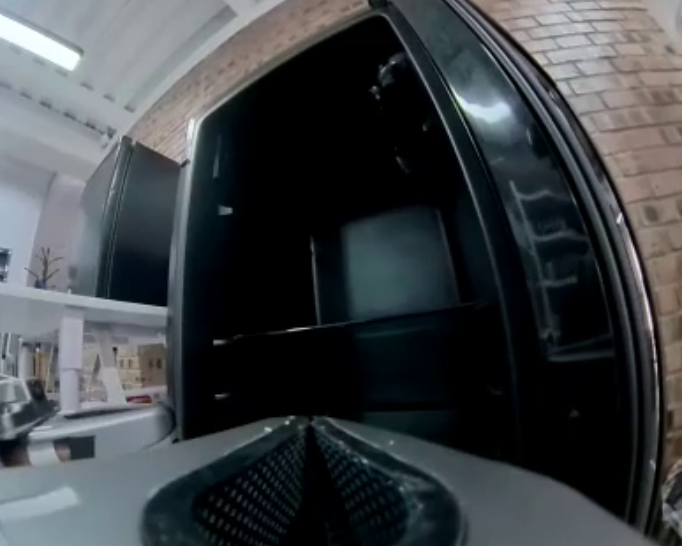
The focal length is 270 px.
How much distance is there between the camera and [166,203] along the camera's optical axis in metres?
0.646

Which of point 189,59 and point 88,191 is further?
point 189,59

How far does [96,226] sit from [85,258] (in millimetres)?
90

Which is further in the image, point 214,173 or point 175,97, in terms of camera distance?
point 175,97

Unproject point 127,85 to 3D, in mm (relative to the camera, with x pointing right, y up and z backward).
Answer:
(-1850, 1743, -1684)

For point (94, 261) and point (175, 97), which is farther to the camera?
point (175, 97)

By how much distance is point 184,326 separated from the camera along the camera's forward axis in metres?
0.281

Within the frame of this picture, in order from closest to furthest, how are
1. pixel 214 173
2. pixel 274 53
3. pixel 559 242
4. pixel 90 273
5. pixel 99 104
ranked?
pixel 559 242
pixel 214 173
pixel 90 273
pixel 274 53
pixel 99 104

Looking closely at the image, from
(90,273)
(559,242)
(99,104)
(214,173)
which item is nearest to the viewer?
(559,242)

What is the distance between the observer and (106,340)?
417 millimetres

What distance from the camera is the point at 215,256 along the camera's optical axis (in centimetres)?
35.1

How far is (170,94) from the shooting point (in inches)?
57.44

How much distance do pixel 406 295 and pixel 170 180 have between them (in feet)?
2.346

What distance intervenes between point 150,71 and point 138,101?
1.239 ft

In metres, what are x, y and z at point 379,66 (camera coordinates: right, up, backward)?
(0.052, 0.254, -0.285)

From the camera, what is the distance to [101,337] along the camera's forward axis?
40.8 cm

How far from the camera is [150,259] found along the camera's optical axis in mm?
571

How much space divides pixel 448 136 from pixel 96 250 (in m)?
0.707

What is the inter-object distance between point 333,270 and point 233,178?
0.274 meters

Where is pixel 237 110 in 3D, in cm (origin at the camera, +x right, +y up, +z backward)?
(-15.6, 25.8, -36.3)

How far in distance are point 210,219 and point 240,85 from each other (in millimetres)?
214

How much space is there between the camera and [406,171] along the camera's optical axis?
434 millimetres

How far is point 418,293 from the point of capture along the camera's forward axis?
48.8 centimetres
